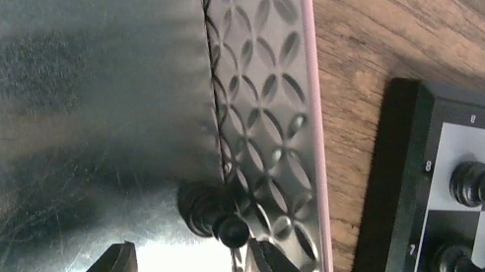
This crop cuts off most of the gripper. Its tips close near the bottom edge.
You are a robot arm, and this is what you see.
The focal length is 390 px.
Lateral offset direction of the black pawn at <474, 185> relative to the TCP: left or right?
right
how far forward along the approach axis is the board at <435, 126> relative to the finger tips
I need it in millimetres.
54 millimetres
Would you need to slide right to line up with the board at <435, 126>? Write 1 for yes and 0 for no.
1
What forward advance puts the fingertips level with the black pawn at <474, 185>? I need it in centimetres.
4.7 centimetres
